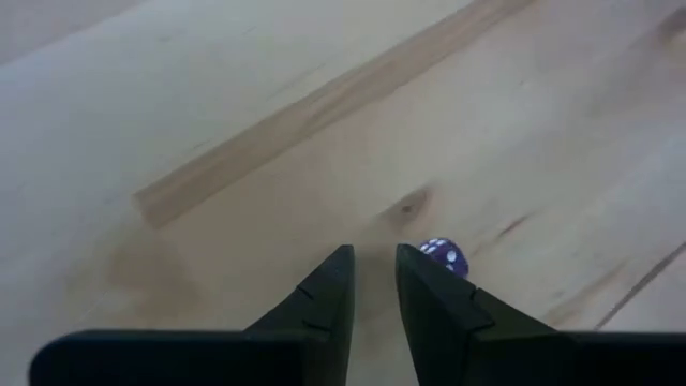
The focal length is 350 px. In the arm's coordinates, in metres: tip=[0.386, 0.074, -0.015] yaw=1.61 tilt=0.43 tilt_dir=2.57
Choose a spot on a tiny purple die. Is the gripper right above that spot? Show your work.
Tiny purple die: pixel (444, 251)
Spot straight below the gripper: (377, 256)
Gap right in the picture ≈ 0.023 m
Gap up in the picture ≈ 0.000 m
Picture right, in the arm's axes = (cos(yaw), sin(yaw)) = (cos(1.61), sin(1.61)) = (-0.039, 0.999)
Picture up, in the arm's axes = (-sin(yaw), cos(yaw)) = (-0.999, -0.039)
Move = gap right × picture right + gap up × picture up = 0.023 × (-0.039, 0.999) + 0.000 × (-0.999, -0.039) = (-0.001, 0.023) m
Target = tip + move = (0.386, 0.074) + (-0.001, 0.023) = (0.385, 0.097) m
Length of the move = √((-0.001)² + 0.023²) = 0.023 m
Lined up (within 0.02 m)? 0.023 ≥ 0.02, so no
